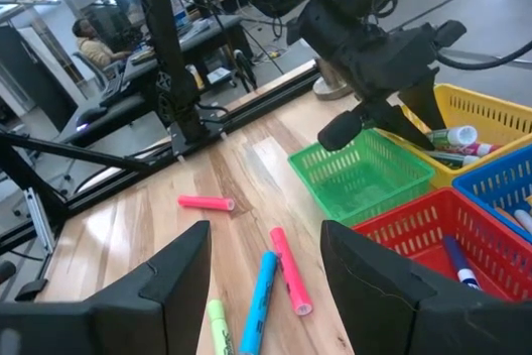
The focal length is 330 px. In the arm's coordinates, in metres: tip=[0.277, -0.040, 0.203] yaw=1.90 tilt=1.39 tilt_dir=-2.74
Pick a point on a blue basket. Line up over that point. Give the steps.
Blue basket: at (519, 174)
Spot straight below the gripper: below the image
Gap right in the image ≈ 0.202 m
Gap up in the image ≈ 0.168 m
Image right, in the arm's axes = (cos(yaw), sin(yaw)) = (cos(1.90), sin(1.90)) = (-0.323, 0.946)
Image up, in the arm's axes = (-sin(yaw), cos(yaw)) = (-0.946, -0.323)
Move = gap right · image right + gap up · image up = 0.202 · (-0.323, 0.946) + 0.168 · (-0.946, -0.323) = (-0.224, 0.137) m
Goal = tip + move = (0.277, -0.040) + (-0.224, 0.137) = (0.053, 0.097) m
Length of the move = √((-0.224)² + 0.137²) = 0.263 m
Lined up before the move (within 0.02 m)? 0.263 ≥ 0.02, so no
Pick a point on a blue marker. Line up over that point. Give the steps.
Blue marker: at (252, 333)
Spot straight below the gripper: below the image
Gap right in the image ≈ -0.076 m
Gap up in the image ≈ 0.101 m
Image right, in the arm's axes = (cos(yaw), sin(yaw)) = (cos(1.90), sin(1.90)) = (-0.323, 0.946)
Image up, in the arm's axes = (-sin(yaw), cos(yaw)) = (-0.946, -0.323)
Move = gap right · image right + gap up · image up = -0.076 · (-0.323, 0.946) + 0.101 · (-0.946, -0.323) = (-0.071, -0.105) m
Goal = tip + move = (0.277, -0.040) + (-0.071, -0.105) = (0.206, -0.145) m
Length of the move = √((-0.071)² + (-0.105)²) = 0.127 m
Lined up before the move (within 0.02 m)? 0.127 ≥ 0.02, so no
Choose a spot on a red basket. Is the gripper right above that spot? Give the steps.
Red basket: at (514, 270)
Spot straight below the gripper: below the image
Gap right in the image ≈ 0.144 m
Gap up in the image ≈ 0.086 m
Image right, in the arm's axes = (cos(yaw), sin(yaw)) = (cos(1.90), sin(1.90)) = (-0.323, 0.946)
Image up, in the arm's axes = (-sin(yaw), cos(yaw)) = (-0.946, -0.323)
Move = gap right · image right + gap up · image up = 0.144 · (-0.323, 0.946) + 0.086 · (-0.946, -0.323) = (-0.128, 0.108) m
Goal = tip + move = (0.277, -0.040) + (-0.128, 0.108) = (0.149, 0.068) m
Length of the move = √((-0.128)² + 0.108²) = 0.167 m
Lined up (within 0.02 m)? 0.167 ≥ 0.02, so no
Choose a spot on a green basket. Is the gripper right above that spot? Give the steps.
Green basket: at (362, 179)
Spot straight below the gripper: below the image
Gap right in the image ≈ 0.088 m
Gap up in the image ≈ 0.284 m
Image right, in the arm's axes = (cos(yaw), sin(yaw)) = (cos(1.90), sin(1.90)) = (-0.323, 0.946)
Image up, in the arm's axes = (-sin(yaw), cos(yaw)) = (-0.946, -0.323)
Move = gap right · image right + gap up · image up = 0.088 · (-0.323, 0.946) + 0.284 · (-0.946, -0.323) = (-0.297, -0.008) m
Goal = tip + move = (0.277, -0.040) + (-0.297, -0.008) = (-0.020, -0.048) m
Length of the move = √((-0.297)² + (-0.008)²) = 0.297 m
Lined up (within 0.02 m)? 0.297 ≥ 0.02, so no
